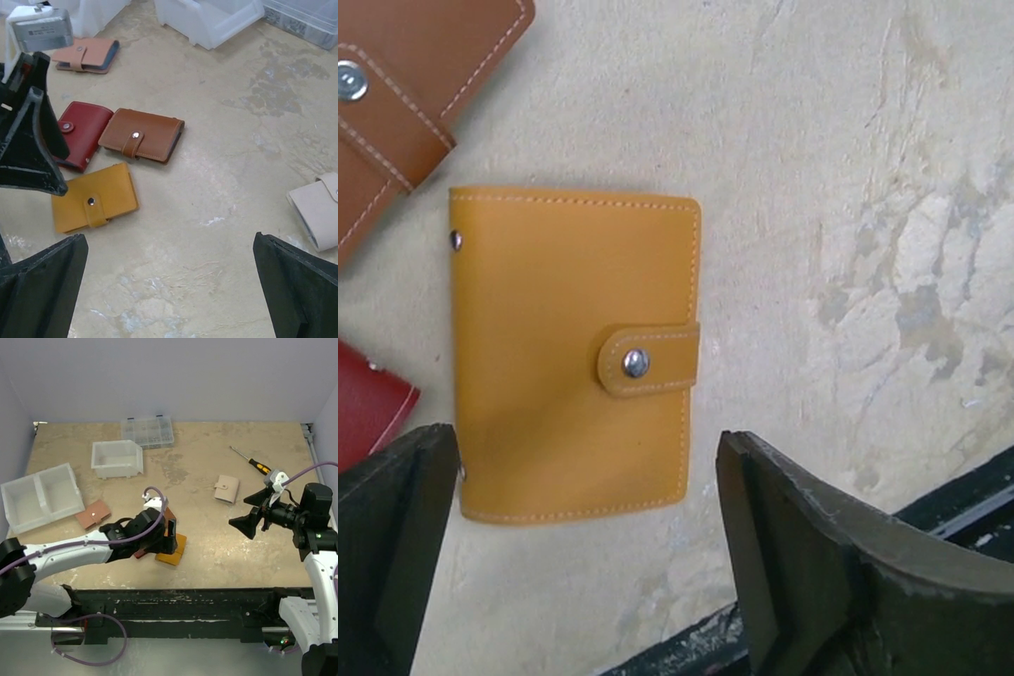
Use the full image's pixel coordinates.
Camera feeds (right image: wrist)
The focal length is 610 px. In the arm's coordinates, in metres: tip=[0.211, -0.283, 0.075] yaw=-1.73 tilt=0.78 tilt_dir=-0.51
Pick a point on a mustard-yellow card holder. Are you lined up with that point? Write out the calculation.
Mustard-yellow card holder: pixel (568, 352)
Spot straight below the gripper: (547, 403)
Gap right in the image ≈ 0.006 m
Gap up in the image ≈ 0.016 m
Image right, in the arm's axes = (cos(yaw), sin(yaw)) = (cos(-1.73), sin(-1.73)) = (-0.159, -0.987)
Image up, in the arm's axes = (-sin(yaw), cos(yaw)) = (0.987, -0.159)
Move = gap right · image right + gap up · image up = 0.006 · (-0.159, -0.987) + 0.016 · (0.987, -0.159) = (0.015, -0.008) m
Target = tip + move = (0.211, -0.283) + (0.015, -0.008) = (0.226, -0.291) m
Distance to move = √(0.015² + (-0.008)²) = 0.017 m
Lined up (within 0.02 m)? 0.017 < 0.02, so yes
